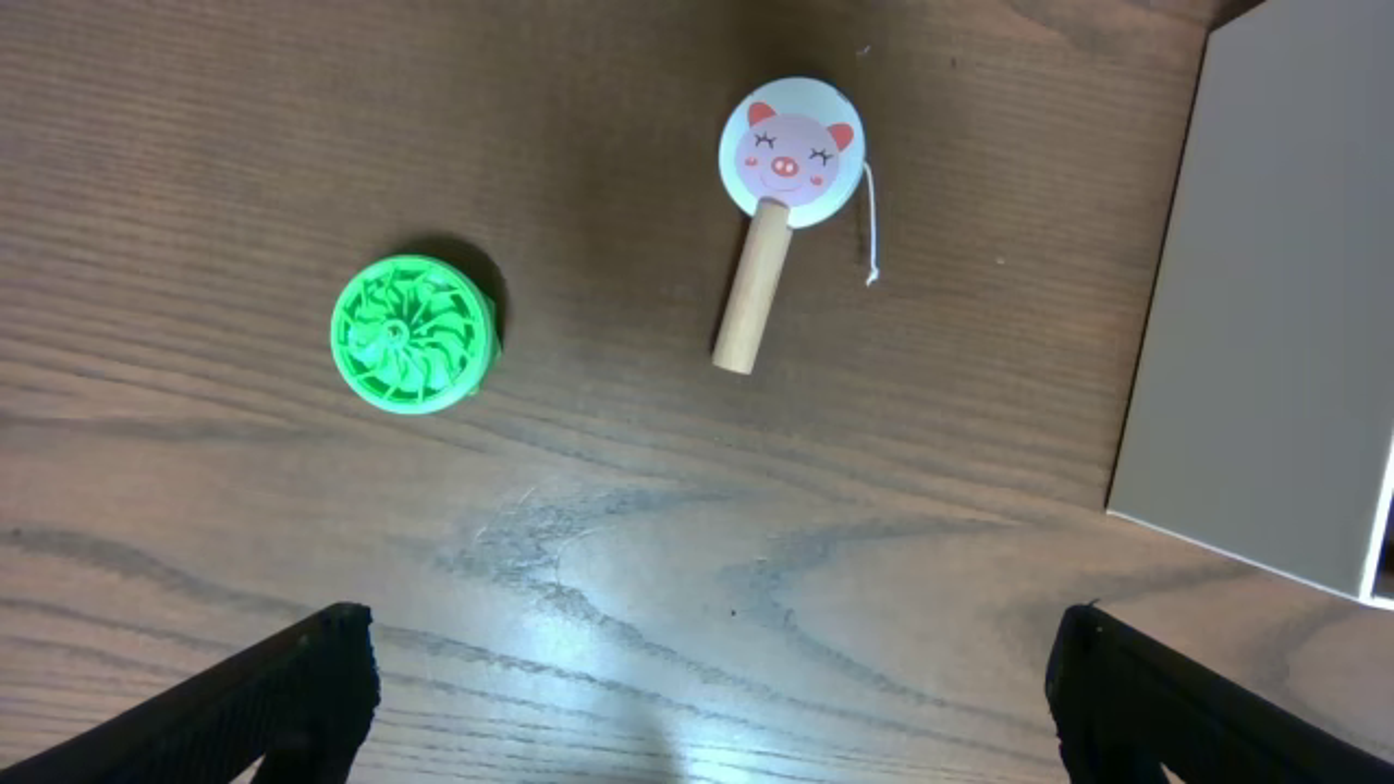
Question: If the wooden handle and the green toy swapped places, which one would move leftward in the picture, the wooden handle or the green toy?
Answer: the wooden handle

Question: If one person said the white face disc is left of the green toy and another said the green toy is left of the white face disc, which claim would be wrong, the second claim or the first claim?
Answer: the first claim

Question: Cropping slivers off the image's upper edge, which object is lost sooner, the white face disc or the green toy?
Answer: the white face disc

